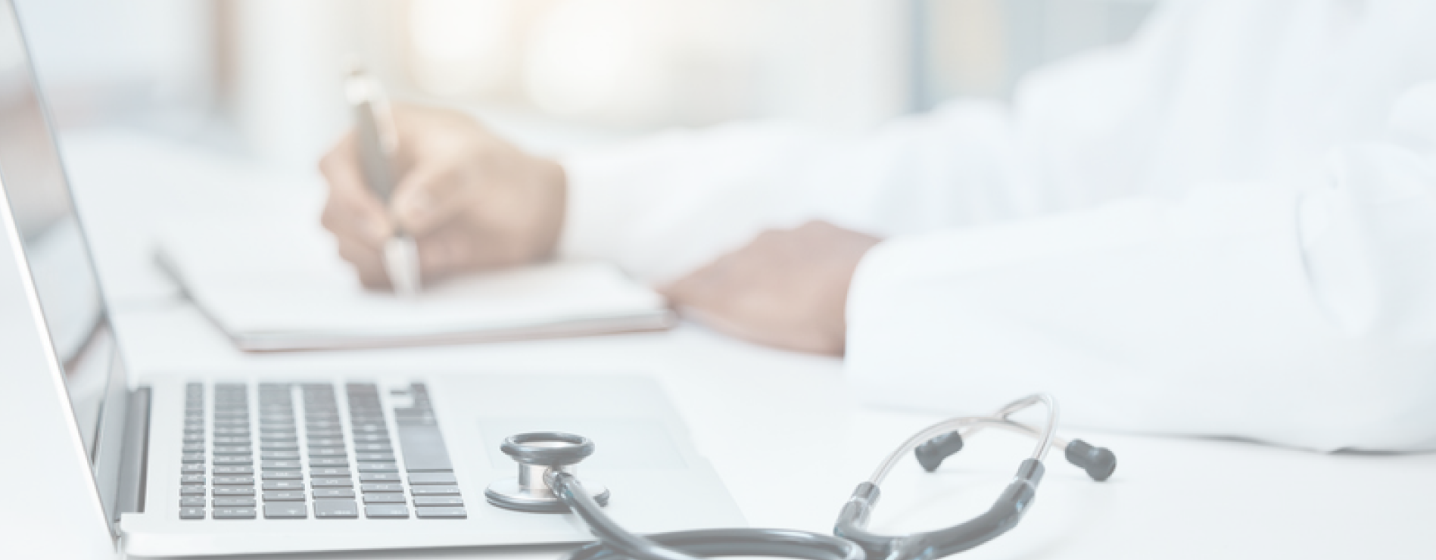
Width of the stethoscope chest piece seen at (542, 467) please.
4.1 cm
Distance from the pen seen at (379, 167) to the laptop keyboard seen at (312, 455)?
37.5 cm
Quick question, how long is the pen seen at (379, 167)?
13.4 cm
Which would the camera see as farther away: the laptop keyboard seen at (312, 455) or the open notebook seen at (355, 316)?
the open notebook
